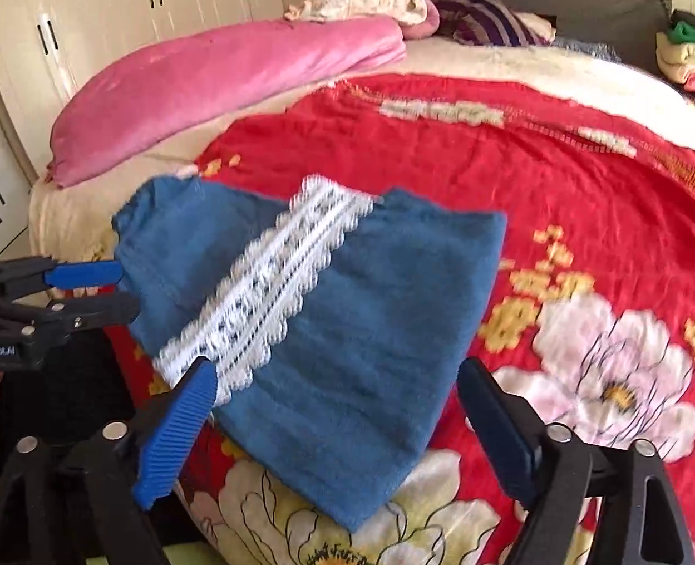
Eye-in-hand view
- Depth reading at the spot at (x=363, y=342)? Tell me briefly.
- 20 cm or so.
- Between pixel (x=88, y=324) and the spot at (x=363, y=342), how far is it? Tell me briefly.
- Estimated: 16 cm.
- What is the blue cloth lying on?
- The blue cloth is lying on a red floral cover on the bed.
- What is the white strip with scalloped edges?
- It is a band of white lace trim.
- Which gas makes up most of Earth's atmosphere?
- Nitrogen
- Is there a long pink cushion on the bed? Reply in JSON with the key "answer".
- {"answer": "yes"}
